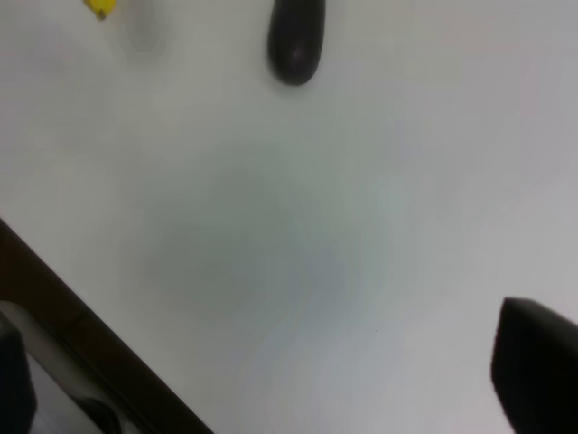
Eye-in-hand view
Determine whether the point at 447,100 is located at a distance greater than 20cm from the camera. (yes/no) yes
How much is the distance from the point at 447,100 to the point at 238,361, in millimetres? Looks like 245mm.
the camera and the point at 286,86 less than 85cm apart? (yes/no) yes
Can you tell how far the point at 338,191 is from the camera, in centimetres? I'd say 39.6cm.
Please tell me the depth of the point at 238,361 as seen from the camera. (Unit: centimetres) 35.2cm or so.
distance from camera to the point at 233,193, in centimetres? 39.6cm, roughly.
